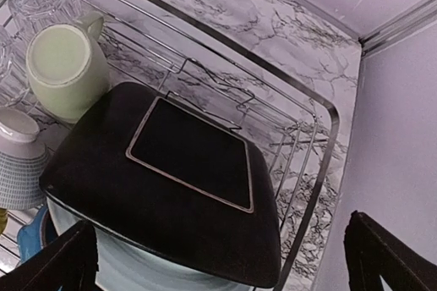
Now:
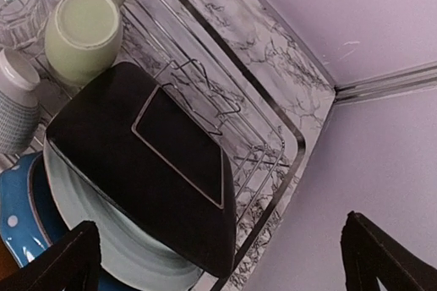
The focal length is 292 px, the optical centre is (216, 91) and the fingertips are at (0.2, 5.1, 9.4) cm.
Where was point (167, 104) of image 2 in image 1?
[171, 114]
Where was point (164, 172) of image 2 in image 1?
[173, 191]
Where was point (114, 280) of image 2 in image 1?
out of view
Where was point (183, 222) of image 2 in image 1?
[206, 240]
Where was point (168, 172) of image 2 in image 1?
[178, 189]
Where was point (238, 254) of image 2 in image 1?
[293, 249]
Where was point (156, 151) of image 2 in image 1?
[160, 171]
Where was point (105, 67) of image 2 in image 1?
[97, 95]
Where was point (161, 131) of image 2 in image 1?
[163, 147]
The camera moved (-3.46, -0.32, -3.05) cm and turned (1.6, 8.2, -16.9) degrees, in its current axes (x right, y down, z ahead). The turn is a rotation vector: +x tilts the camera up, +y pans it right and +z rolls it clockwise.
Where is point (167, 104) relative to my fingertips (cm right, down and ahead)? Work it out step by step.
Match in image 1: (171, 114)
Lens distortion: small
With the camera's turn undone = (171, 114) rotated by (-1.6, -8.2, 16.9) degrees = (121, 102)
Parallax in x = 121 - 167 = -46 px
Pixels from centre = 121 - 216 = -95 px
Depth = (focal length * move right - pixels from centre * move ahead) / parallax = (292 * (-3.46) - (-95) * (-3.05)) / (-46) = (-1010.32 - 289.75) / (-46) = -1300.07 / (-46) = 28.3 cm
Right of the camera = (x - centre x) * depth / focal length = (167 - 216) * 28.3 / 292 = -4.7 cm
Down from the camera = (y - centre y) * depth / focal length = (104 - 91) * 28.3 / 292 = 1.3 cm
From the fingertips = (right, down, depth) - fingertips = (-4.7, 1.3, 28.3) - (0.2, 5.1, 9.4) = (-4.9, -3.8, 18.9) cm
Between the fingers? no
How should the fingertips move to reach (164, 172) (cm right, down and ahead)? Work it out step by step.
Match in image 1: (173, 191)
Lens distortion: small
With the camera's turn undone = (173, 191) rotated by (-1.6, -8.2, 16.9) degrees = (99, 180)
Parallax in x = 99 - 164 = -65 px
Pixels from centre = 99 - 216 = -117 px
Depth = (focal length * move right - pixels from centre * move ahead) / parallax = (292 * (-3.46) - (-117) * (-3.05)) / (-65) = (-1010.32 - 356.85) / (-65) = -1367.17 / (-65) = 21.0 cm
Right of the camera ~ -3.9 cm
Down from the camera ~ 6.0 cm
From the fingertips = (right, down, depth) - fingertips = (-3.9, 6.0, 21.0) - (0.2, 5.1, 9.4) = (-4.1, 0.9, 11.6) cm
Between the fingers? no
